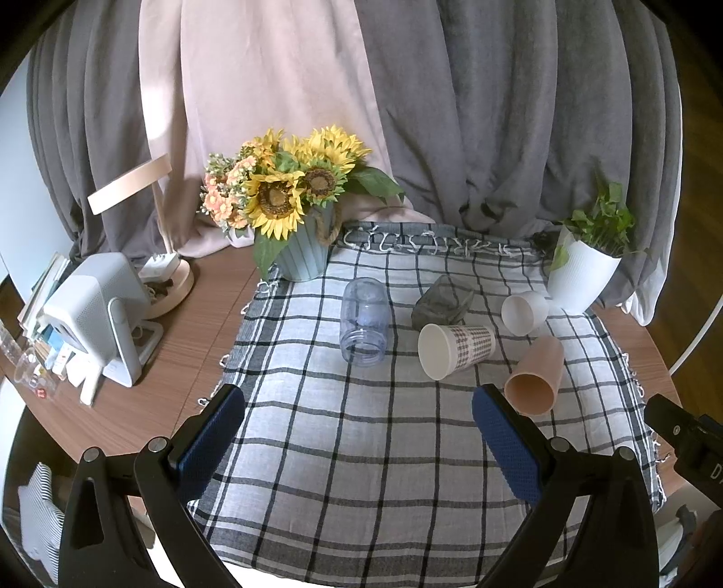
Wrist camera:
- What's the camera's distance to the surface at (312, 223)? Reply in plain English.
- Roughly 0.424 m from the viewpoint.
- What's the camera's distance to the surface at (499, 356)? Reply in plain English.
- Roughly 0.380 m from the viewpoint.
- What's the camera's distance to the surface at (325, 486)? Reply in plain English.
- Roughly 0.259 m from the viewpoint.
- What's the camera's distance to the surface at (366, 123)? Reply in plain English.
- Roughly 0.433 m from the viewpoint.
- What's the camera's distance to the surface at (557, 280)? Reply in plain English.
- Roughly 0.443 m from the viewpoint.
